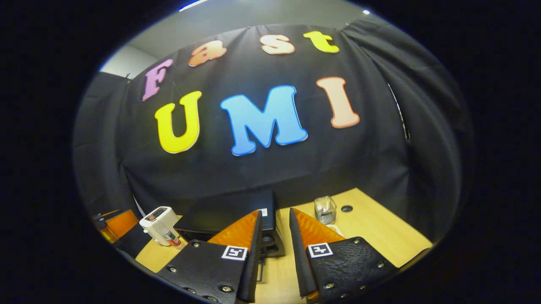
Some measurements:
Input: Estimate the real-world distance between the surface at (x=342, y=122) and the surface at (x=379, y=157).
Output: 32.6cm
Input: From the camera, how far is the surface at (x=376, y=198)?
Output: 59.0cm
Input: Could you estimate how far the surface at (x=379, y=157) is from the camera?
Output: 57.5cm
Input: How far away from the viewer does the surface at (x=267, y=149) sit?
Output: 58.0cm
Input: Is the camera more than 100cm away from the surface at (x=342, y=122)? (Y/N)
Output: N
